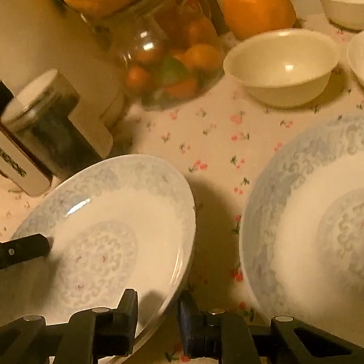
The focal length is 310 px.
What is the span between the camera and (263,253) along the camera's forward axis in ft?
0.606

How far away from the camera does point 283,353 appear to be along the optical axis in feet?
0.233

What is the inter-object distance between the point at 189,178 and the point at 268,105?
0.112m

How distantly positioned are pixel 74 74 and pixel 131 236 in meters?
0.228

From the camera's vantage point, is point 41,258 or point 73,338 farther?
point 41,258

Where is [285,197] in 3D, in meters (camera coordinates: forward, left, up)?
(0.212, -0.072, -0.010)

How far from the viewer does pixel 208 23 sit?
36.3cm

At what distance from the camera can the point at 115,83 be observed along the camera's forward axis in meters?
0.384

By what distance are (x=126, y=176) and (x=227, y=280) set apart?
98 mm

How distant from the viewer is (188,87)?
350mm

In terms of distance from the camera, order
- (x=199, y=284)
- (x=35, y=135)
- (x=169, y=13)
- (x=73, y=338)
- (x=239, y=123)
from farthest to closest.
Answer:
(x=169, y=13)
(x=239, y=123)
(x=35, y=135)
(x=199, y=284)
(x=73, y=338)

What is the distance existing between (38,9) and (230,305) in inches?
13.59

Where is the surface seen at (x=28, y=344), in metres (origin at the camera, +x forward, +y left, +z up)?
(0.065, 0.039, -0.040)

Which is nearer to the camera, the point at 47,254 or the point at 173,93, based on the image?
the point at 47,254

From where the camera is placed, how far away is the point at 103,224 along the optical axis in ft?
0.683

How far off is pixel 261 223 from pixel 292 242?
0.082 feet

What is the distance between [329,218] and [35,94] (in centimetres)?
26.0

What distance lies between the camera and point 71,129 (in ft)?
0.908

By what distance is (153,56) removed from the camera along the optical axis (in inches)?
14.08

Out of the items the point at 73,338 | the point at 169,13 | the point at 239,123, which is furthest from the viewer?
the point at 169,13

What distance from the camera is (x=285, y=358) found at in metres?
0.069

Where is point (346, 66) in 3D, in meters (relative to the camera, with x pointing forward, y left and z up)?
(0.304, -0.185, 0.135)

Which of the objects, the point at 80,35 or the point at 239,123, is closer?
the point at 239,123
